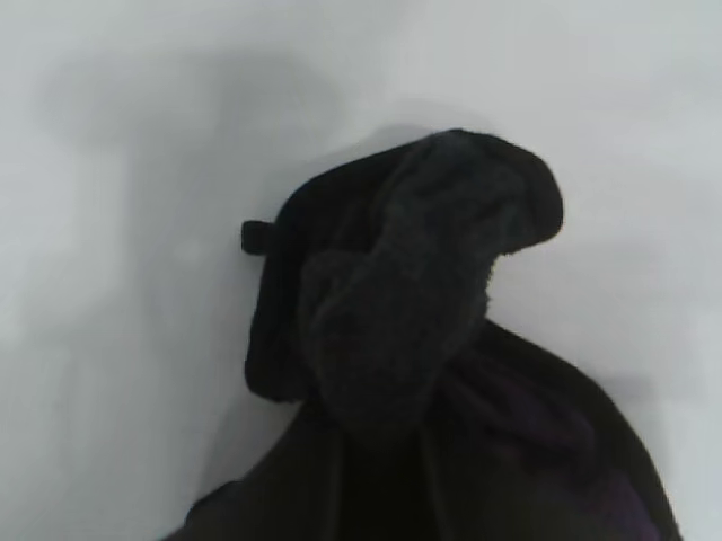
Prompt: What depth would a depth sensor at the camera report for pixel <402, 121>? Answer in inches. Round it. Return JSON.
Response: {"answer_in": 7}

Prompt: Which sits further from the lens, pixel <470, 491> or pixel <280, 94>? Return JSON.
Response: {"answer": "pixel <280, 94>"}

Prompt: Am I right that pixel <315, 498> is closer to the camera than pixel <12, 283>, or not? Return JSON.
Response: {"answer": true}

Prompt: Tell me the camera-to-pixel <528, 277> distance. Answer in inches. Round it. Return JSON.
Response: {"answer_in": 6}

